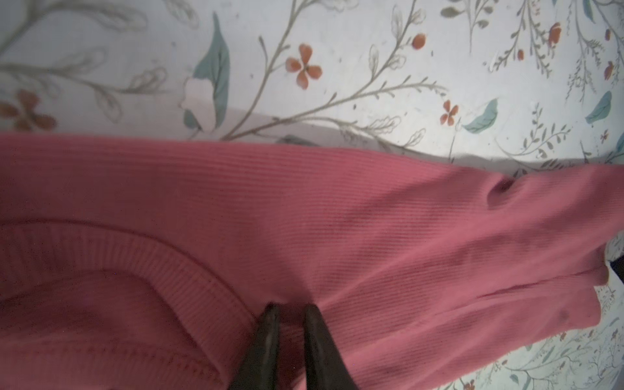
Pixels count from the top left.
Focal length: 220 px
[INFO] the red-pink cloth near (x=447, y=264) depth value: 12.3 cm
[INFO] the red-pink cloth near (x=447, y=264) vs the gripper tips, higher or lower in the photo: higher
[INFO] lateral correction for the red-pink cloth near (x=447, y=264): right
